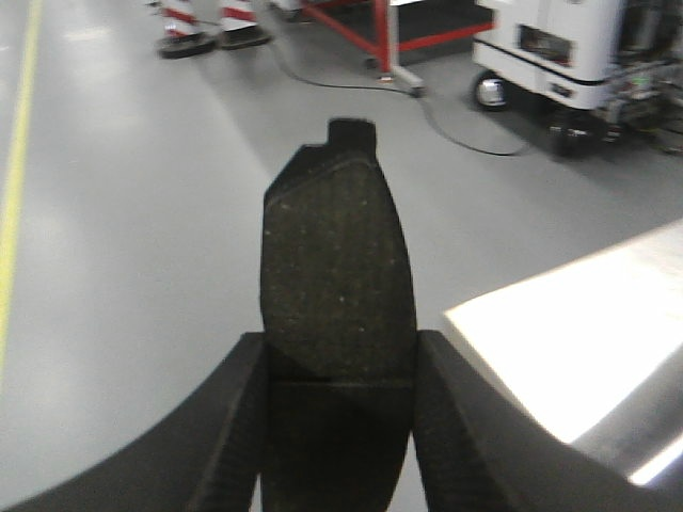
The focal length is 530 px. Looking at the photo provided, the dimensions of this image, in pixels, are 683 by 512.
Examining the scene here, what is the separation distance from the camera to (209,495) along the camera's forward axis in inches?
2.66

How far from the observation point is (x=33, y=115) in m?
2.887

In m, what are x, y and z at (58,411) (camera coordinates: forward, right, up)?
(1.352, -0.721, -0.440)

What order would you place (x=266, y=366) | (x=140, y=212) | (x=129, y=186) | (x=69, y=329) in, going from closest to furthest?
(x=266, y=366) < (x=69, y=329) < (x=140, y=212) < (x=129, y=186)

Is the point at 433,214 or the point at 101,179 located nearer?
the point at 433,214

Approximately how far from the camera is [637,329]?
1.314ft

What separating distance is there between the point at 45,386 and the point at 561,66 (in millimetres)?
1975

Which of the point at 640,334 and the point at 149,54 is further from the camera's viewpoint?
the point at 149,54

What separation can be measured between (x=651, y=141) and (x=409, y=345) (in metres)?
2.376

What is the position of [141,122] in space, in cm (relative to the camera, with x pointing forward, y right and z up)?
(271.7, -102.7, 60.2)

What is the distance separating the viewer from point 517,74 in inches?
86.63

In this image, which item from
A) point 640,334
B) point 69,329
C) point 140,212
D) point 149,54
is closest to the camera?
point 640,334

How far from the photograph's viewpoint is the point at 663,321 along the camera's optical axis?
1.320 feet

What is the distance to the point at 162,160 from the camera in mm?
2373

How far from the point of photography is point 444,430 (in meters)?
0.090

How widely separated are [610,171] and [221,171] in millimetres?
1543

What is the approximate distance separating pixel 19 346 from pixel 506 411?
1.771m

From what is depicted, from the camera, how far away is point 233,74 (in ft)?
10.436

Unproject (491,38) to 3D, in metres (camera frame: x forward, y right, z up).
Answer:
(2.294, 0.650, 0.869)

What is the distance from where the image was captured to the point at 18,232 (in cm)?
200.9

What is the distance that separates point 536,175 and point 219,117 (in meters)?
1.567

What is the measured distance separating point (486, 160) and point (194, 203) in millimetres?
1174

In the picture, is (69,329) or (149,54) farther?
(149,54)
